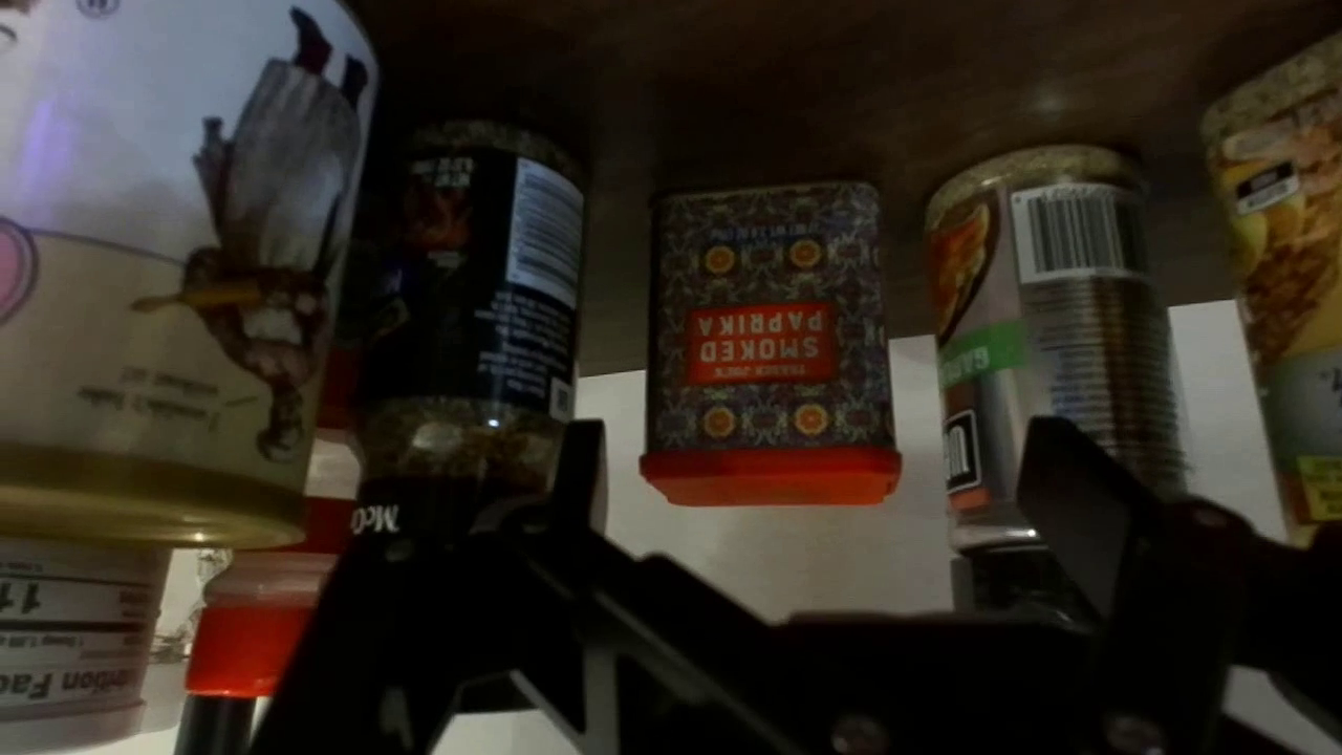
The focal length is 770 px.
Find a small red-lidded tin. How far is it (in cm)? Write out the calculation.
Position in the image: (771, 421)
Edge pixels: (650, 345), (886, 343)
Span in the image = sqrt((886 - 650)**2 + (345 - 343)**2) = 236 px
Physical span ~ 6.0 cm
Distance from the camera = focal length * physical span / span in the image = 770 * 6.0 / 236 = 19.6 cm
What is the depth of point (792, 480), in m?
0.188
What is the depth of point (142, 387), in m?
0.109
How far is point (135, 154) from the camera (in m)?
0.115
